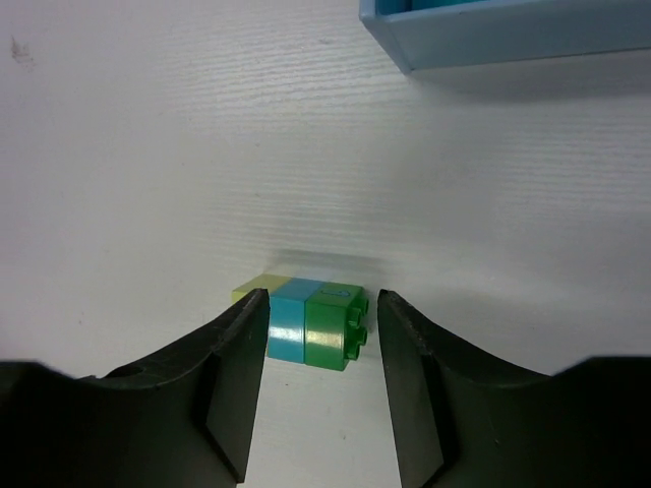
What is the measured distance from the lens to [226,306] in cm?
23.3

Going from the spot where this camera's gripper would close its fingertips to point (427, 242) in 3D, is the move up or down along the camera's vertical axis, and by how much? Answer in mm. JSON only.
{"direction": "up", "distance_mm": 21}

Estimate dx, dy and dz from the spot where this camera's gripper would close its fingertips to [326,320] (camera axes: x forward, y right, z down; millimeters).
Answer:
(29, 2, 14)

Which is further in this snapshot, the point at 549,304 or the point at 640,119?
the point at 549,304

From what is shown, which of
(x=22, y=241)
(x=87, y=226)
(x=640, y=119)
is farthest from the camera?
(x=22, y=241)

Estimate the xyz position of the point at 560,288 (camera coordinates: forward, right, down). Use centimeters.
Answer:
(17.3, 10.4, 2.0)

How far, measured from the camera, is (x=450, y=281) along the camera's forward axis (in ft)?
0.619

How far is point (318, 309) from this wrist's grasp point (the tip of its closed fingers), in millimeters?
30

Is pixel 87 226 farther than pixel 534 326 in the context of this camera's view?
Yes

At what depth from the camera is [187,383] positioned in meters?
0.067

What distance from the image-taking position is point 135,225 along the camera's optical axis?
244 millimetres

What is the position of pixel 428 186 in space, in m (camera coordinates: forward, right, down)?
(0.184, 0.049, -0.026)

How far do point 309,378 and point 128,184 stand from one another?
0.157 meters

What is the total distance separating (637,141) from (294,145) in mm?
145

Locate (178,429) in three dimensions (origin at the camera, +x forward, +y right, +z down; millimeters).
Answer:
(63, -23, 30)

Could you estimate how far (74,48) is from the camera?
234 mm

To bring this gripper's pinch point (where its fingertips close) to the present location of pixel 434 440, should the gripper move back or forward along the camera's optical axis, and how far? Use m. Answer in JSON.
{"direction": "back", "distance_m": 0.078}

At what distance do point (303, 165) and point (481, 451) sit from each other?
163 mm

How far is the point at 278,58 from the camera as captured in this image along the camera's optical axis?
0.640 ft

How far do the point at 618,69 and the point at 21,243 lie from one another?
357mm

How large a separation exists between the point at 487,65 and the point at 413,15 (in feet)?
0.235

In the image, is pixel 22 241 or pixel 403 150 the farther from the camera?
pixel 22 241

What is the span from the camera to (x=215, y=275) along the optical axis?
23.1 centimetres

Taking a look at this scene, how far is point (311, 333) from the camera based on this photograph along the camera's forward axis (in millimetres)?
180

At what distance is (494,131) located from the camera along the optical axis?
0.559ft

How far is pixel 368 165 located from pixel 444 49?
61 mm

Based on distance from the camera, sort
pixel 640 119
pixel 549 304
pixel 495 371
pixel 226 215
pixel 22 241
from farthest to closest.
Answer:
pixel 22 241 > pixel 226 215 > pixel 549 304 > pixel 640 119 > pixel 495 371
